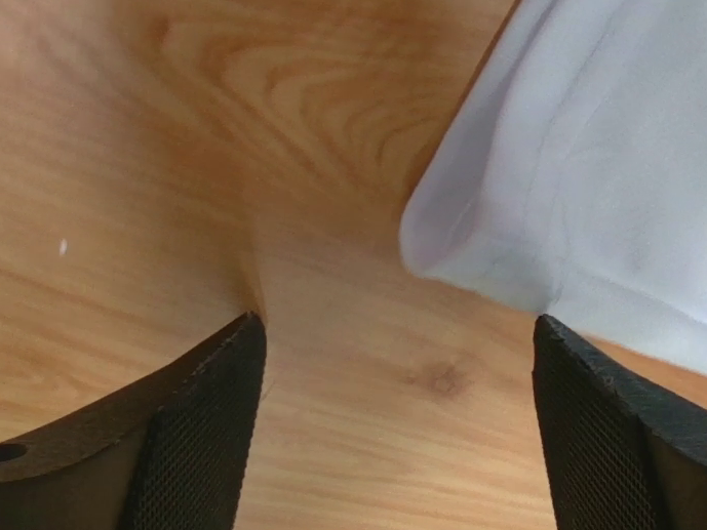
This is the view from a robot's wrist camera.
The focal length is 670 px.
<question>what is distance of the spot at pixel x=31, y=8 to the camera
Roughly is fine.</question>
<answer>11 cm</answer>
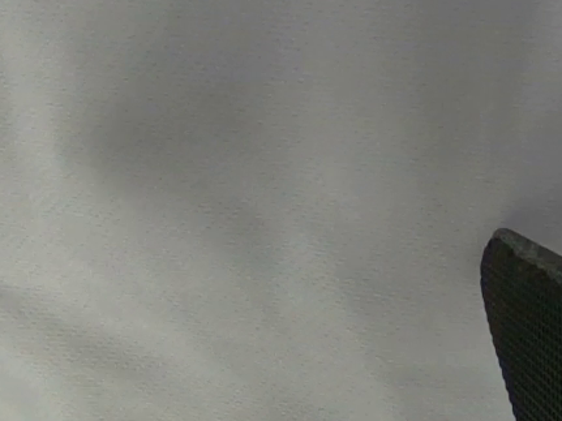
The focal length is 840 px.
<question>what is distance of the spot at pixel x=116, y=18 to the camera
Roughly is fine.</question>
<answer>15 cm</answer>
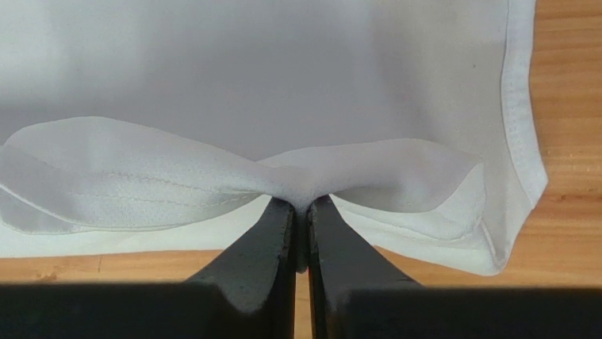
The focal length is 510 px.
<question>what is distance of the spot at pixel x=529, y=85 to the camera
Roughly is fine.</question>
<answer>25 cm</answer>
